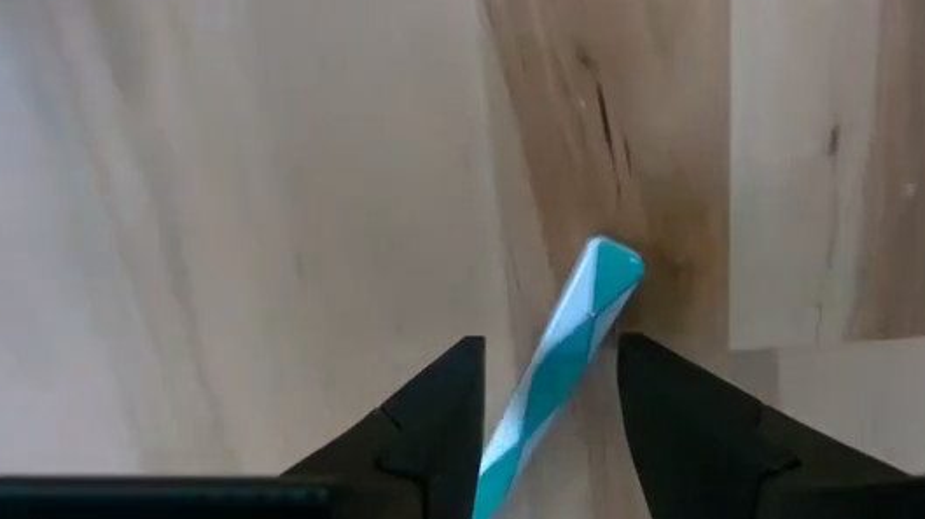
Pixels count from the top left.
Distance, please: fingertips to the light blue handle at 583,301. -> 1.7cm
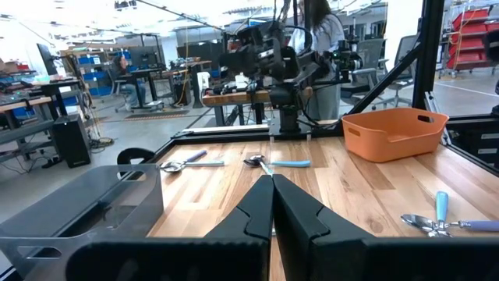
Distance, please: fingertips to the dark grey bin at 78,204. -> 44.3cm
